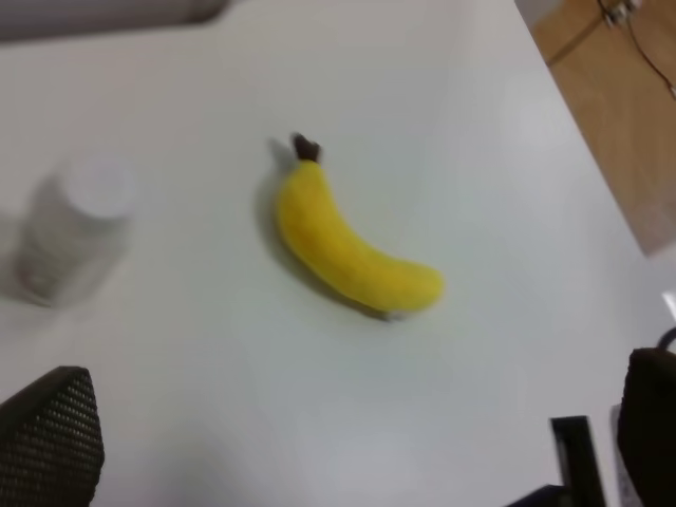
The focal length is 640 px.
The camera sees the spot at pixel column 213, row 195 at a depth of 52.5 centimetres.
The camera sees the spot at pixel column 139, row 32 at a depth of 53.8 centimetres.
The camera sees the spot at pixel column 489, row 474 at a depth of 58.2 centimetres.
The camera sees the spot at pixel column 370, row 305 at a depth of 55.6 centimetres.
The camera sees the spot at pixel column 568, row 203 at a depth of 77.7 centimetres.
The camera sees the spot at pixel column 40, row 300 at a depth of 42.6 centimetres.
